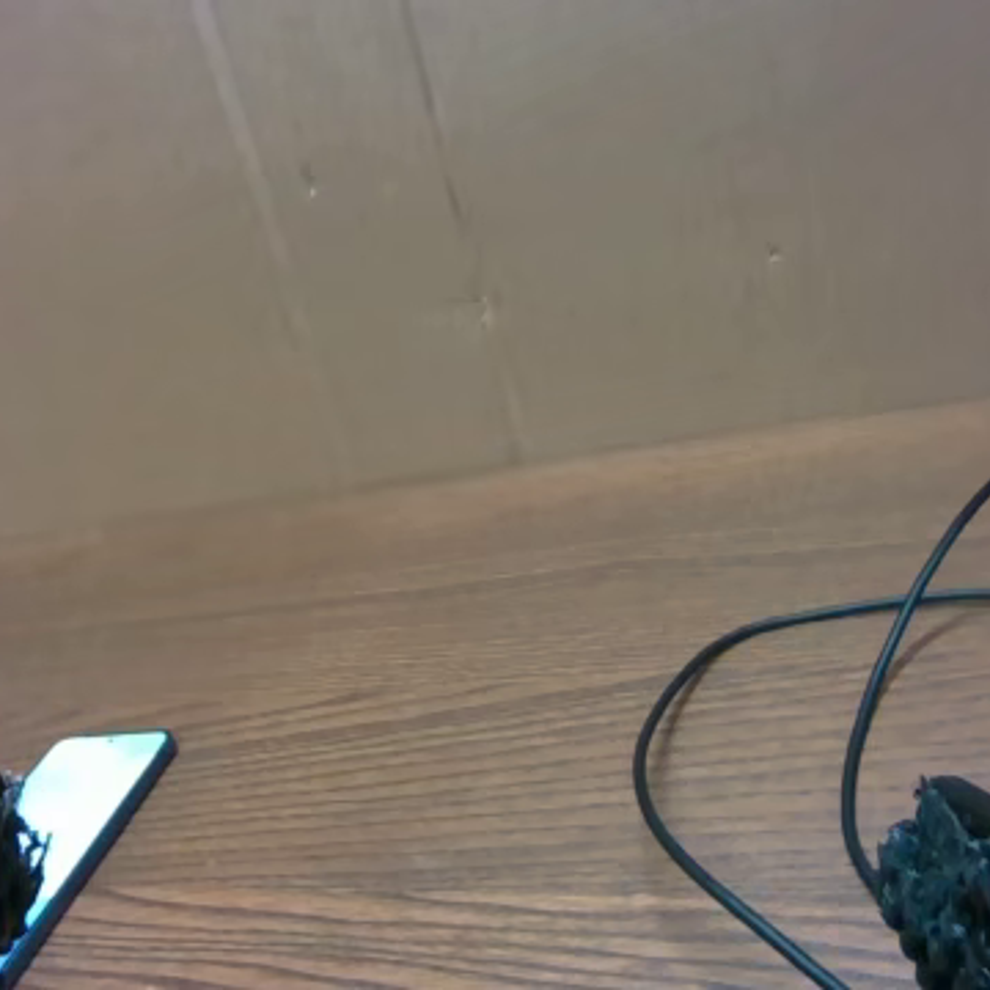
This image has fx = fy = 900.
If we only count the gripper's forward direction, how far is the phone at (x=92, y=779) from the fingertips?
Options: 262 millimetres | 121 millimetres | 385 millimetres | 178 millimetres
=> 262 millimetres
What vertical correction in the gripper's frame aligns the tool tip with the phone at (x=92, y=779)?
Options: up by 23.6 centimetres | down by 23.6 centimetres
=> down by 23.6 centimetres
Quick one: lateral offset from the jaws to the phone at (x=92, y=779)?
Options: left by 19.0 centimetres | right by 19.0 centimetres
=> left by 19.0 centimetres
